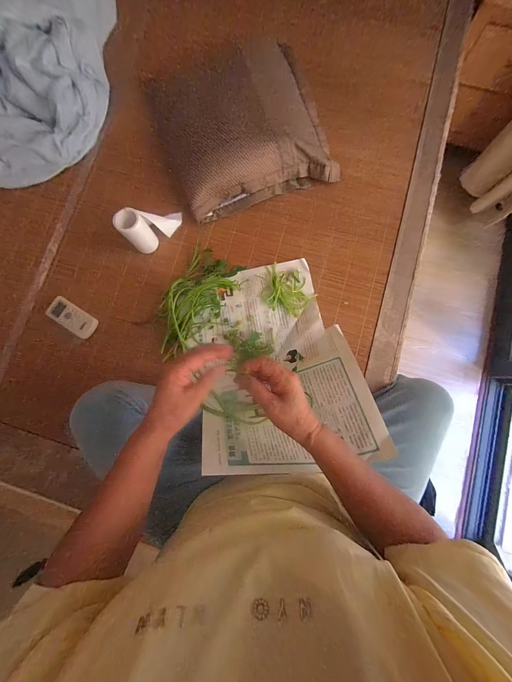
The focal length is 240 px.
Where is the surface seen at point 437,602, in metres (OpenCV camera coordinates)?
(0.143, 0.206, 0.190)

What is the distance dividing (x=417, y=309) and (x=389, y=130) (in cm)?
75.7

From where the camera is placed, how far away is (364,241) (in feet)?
1.95

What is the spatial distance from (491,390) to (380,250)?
860mm

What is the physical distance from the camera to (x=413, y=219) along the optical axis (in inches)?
23.65

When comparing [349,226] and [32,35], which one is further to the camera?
[32,35]

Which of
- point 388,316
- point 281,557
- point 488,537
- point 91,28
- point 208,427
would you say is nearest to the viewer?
point 281,557

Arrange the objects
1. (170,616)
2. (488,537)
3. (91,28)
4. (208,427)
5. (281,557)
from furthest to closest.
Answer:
(488,537) > (91,28) > (208,427) > (281,557) > (170,616)

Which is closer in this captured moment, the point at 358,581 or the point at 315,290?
the point at 358,581

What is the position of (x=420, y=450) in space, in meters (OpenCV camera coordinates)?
(0.314, 0.209, 0.460)

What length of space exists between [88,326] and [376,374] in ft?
2.28

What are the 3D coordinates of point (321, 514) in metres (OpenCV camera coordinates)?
(0.091, 0.244, 0.338)

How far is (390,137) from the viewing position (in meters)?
0.65

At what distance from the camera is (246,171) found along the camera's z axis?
605mm

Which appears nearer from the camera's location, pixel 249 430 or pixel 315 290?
pixel 249 430

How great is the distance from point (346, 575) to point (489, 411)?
114.6cm

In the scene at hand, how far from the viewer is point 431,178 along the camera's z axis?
0.62 metres

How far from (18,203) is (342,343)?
884 millimetres

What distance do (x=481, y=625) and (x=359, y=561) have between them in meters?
0.08

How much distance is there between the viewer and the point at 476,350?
3.245ft

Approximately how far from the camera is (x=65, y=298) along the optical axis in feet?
2.04

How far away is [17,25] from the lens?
2.124 feet

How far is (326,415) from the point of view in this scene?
1.513 feet
